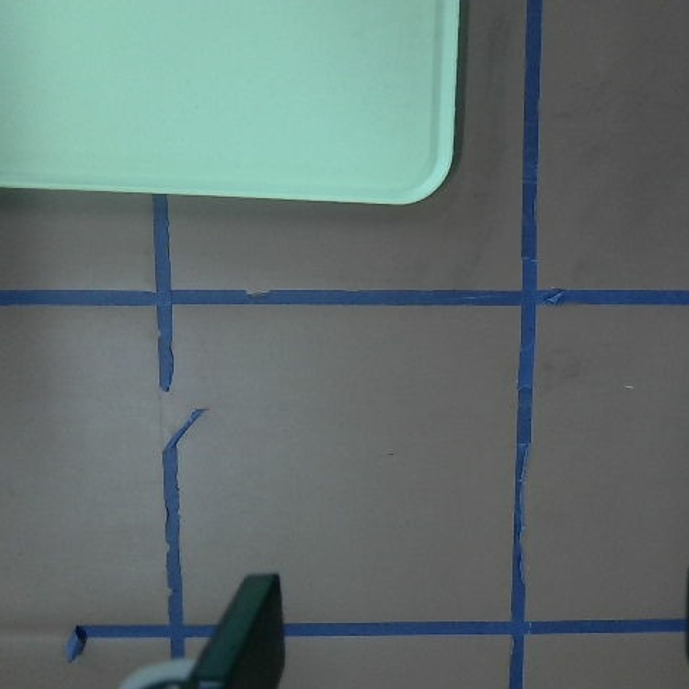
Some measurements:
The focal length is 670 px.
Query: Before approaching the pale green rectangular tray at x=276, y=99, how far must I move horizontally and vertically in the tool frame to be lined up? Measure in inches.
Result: Go 4 inches left and 7 inches up.
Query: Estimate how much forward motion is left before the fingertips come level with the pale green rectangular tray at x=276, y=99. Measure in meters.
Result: Estimated 0.29 meters.
